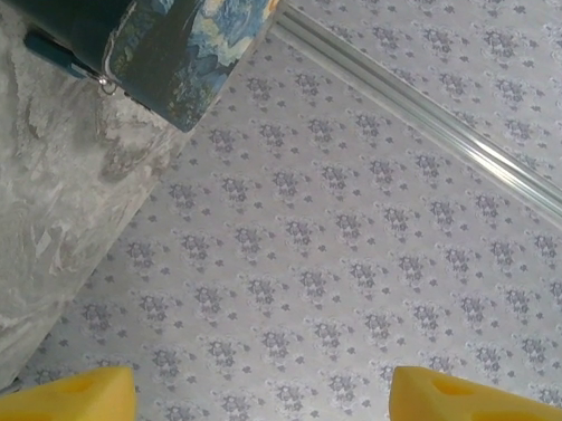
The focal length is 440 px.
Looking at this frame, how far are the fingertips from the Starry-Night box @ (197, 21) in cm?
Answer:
16.7cm.
